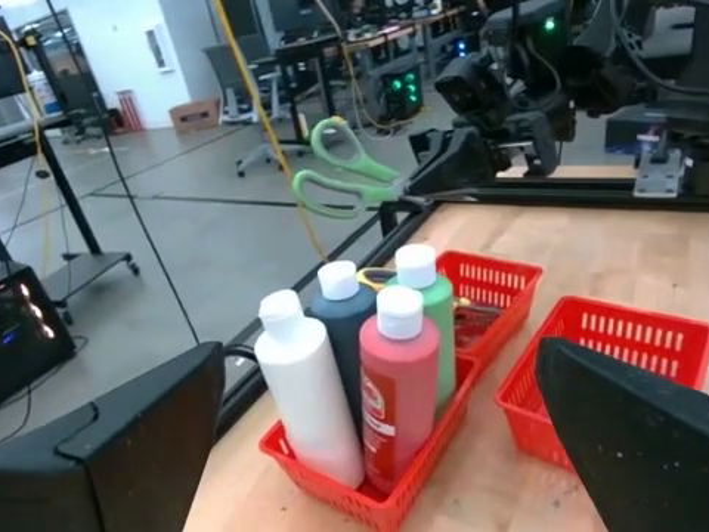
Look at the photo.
1. The spot at (436, 447) — depth (centimetres)? Just the number.
34.6
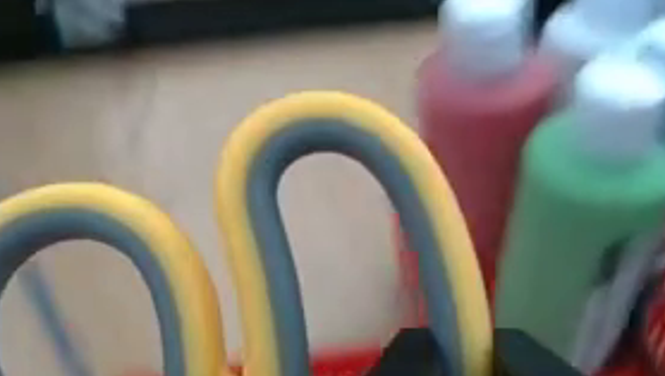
2. The spot at (123, 367) — depth (centimetres)? Just the number.
34.4
